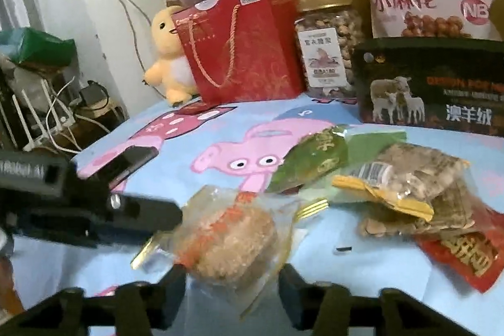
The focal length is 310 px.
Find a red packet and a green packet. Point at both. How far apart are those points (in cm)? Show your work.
Red packet: at (474, 250), depth ≈ 11.8 cm
Green packet: at (311, 163), depth ≈ 22.6 cm
Gap in the image plane ≈ 8.2 cm
Depth gap = 22.6 − 11.8 = 10.8 cm
Distance = √(gap in the image plane² + depth gap²) = √(8.2² + 10.8²) = 13.6 cm
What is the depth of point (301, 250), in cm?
18.1
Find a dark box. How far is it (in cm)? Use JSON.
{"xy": [445, 97], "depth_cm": 22.6}
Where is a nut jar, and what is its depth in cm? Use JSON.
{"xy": [326, 41], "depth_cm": 36.5}
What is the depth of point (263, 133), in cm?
35.3
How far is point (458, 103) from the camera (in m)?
0.219
